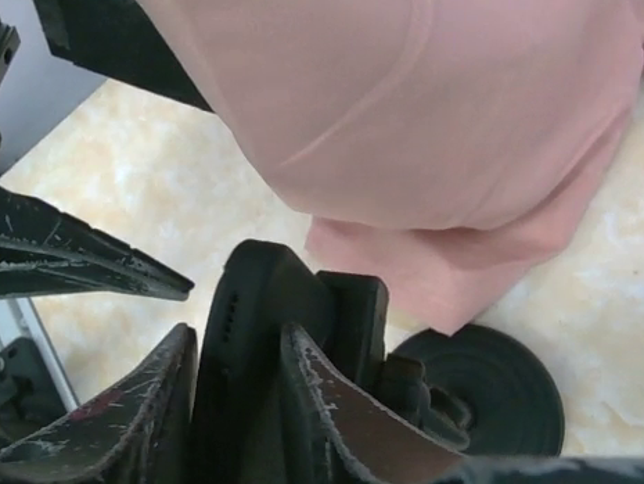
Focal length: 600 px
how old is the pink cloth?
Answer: can't tell from a photo
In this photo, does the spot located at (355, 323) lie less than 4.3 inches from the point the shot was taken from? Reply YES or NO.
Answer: NO
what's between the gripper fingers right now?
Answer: part of a black, stand-like object
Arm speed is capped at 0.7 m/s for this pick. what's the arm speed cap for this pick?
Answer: The arm speed cap is 0.7 m/s.
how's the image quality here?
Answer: bright enough, but a bit soft
